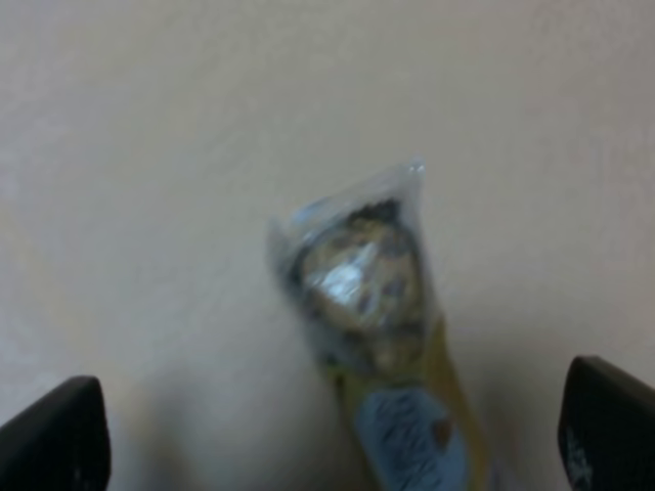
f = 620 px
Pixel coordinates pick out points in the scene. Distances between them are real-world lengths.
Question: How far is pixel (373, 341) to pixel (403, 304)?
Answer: 1.3cm

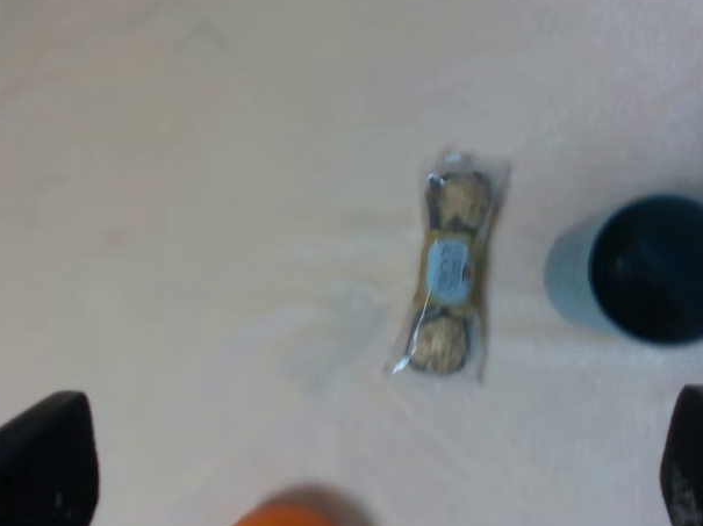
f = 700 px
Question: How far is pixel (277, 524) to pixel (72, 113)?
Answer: 27.2cm

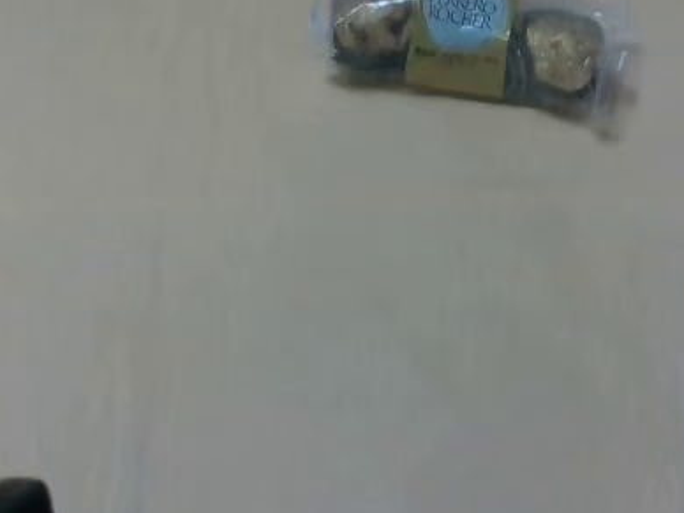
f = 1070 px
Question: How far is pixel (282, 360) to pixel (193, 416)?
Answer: 3.7cm

